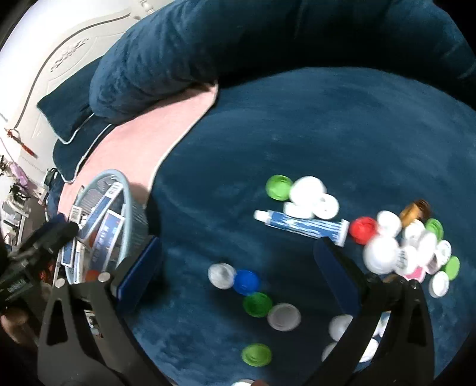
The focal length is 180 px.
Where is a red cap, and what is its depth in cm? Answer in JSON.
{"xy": [362, 230], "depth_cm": 15.4}
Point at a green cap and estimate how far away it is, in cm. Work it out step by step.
Pixel: (278, 186)
Endpoints: (275, 200), (281, 174)
Span in the image = √((281 - 275)² + (200 - 174)²) = 27 px
True span ≈ 3.4 cm
Distance = focal length × true span / span in the image = 180 × 3.4 / 27 = 22.7 cm
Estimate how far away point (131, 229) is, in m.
0.210
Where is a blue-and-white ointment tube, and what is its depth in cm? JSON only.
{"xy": [303, 226], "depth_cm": 17.7}
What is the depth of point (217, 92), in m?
0.411
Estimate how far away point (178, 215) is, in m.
0.269
